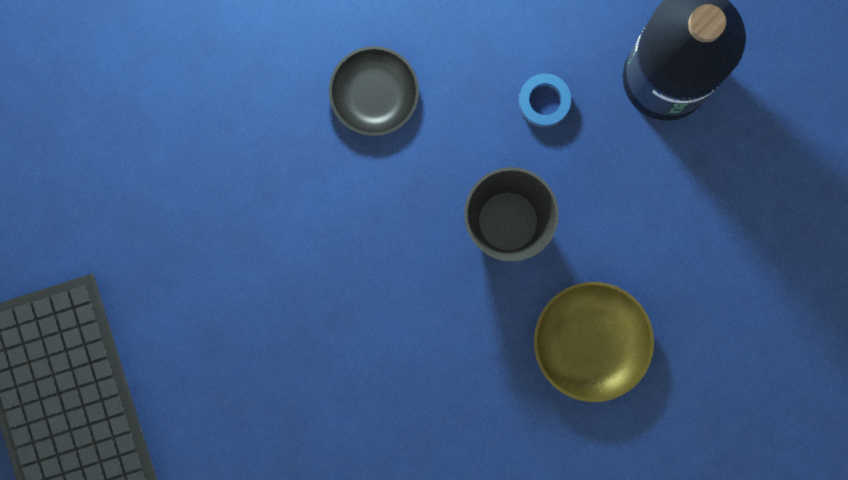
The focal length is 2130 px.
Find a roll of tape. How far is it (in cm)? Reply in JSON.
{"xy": [557, 87], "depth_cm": 209.8}
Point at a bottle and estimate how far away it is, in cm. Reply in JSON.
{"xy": [683, 56], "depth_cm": 185.3}
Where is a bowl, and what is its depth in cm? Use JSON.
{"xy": [593, 341], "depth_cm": 209.5}
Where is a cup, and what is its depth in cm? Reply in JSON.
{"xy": [511, 214], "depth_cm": 210.4}
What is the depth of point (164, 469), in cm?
208.9
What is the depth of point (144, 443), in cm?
207.9
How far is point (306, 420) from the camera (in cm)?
209.3
